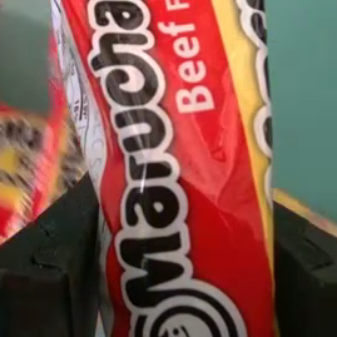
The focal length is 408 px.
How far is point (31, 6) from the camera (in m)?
0.259
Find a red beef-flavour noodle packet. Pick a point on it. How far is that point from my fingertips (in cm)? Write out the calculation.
Where the fingertips would meet: pixel (158, 187), depth ~ 11.0 cm
Red beef-flavour noodle packet: pixel (168, 100), depth ~ 6.8 cm
Ahead = object depth - fingertip depth = 6.8 - 11.0 = -4.2 cm
Right of the fingertips ~ -0.2 cm
Down from the fingertips ~ -2.2 cm
Distance = sqrt(ahead**2 + right**2 + down**2) = sqrt((-4.2)**2 + (-0.2)**2 + (-2.2)**2) = 4.7 cm
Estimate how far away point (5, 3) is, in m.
0.254
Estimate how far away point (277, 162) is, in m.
0.311
